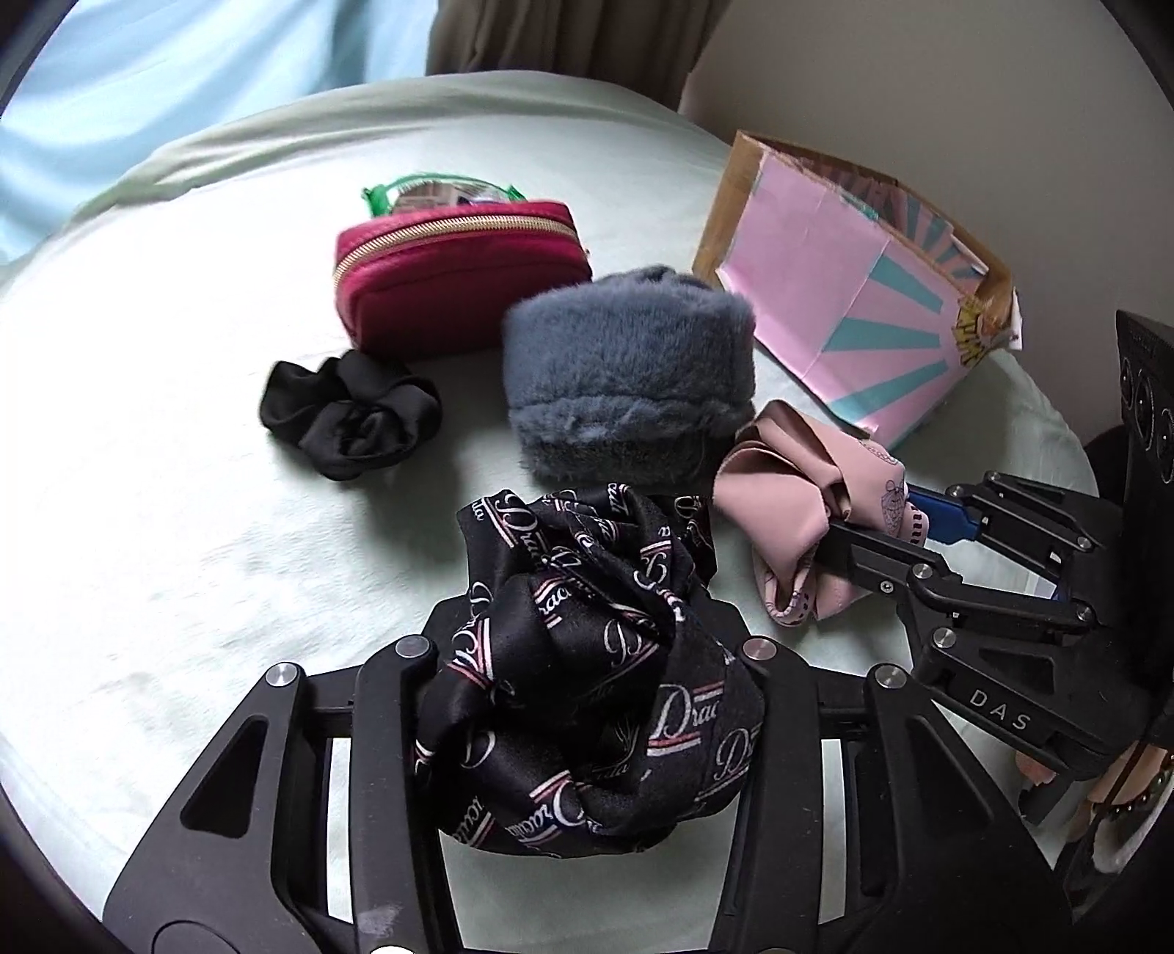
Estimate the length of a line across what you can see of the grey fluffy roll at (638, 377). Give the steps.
True size ≈ 8.4 cm
Edges: (503, 377), (753, 377)
Size in the image = 753 - 503 = 250 px
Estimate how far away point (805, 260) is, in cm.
19.1
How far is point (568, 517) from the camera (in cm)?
9.8
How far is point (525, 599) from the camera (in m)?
0.077
